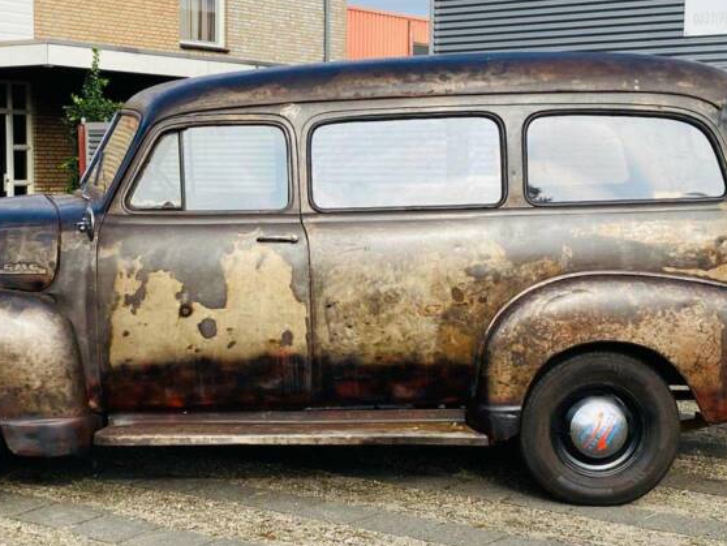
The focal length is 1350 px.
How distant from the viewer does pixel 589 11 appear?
576 inches

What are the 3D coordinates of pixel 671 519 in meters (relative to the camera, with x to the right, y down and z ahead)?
(1.37, 1.09, 6.09)

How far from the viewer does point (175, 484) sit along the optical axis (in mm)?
6645

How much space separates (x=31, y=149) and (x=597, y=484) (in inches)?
722

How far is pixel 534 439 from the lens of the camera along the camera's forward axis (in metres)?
6.20

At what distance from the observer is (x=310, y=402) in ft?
20.5

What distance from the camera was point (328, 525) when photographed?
5.90 metres

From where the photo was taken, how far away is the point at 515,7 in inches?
594

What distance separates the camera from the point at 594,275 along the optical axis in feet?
20.3

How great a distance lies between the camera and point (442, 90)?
636 centimetres

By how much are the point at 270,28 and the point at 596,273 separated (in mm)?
22404

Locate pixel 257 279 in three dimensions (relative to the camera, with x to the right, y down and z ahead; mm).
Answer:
(-485, 30, 6172)

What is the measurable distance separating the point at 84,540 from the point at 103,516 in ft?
1.23

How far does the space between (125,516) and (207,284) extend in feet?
3.63

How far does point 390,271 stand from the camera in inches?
244

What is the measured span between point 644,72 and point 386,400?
196 cm

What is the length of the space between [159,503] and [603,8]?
9.76m

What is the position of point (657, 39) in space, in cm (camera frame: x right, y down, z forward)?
(303, -241, 1415)
